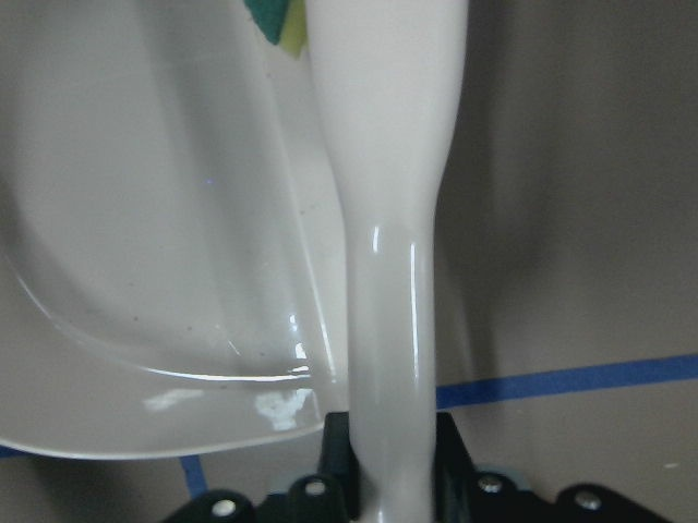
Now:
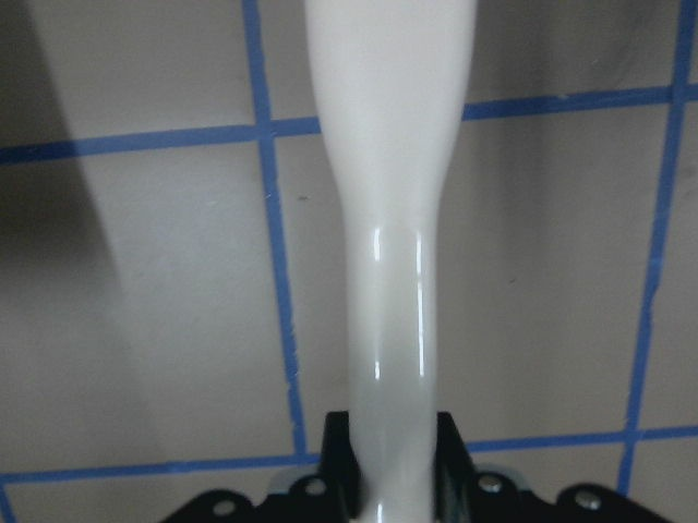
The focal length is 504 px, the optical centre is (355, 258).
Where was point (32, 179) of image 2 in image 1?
hidden
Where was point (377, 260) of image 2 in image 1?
moved
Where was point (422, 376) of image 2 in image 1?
moved
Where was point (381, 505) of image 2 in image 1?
moved
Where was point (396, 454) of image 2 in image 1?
moved
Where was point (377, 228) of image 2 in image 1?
moved
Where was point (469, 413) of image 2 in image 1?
out of view
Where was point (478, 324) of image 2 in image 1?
out of view
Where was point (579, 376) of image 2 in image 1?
out of view
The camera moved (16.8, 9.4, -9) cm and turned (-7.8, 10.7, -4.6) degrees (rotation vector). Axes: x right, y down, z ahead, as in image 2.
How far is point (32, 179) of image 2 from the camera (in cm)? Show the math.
In image 1: hidden, so can't triangulate
Depth ≈ 31.0 cm
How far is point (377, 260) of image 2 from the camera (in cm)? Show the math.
In image 1: it moved, so can't triangulate
Depth ≈ 12.0 cm
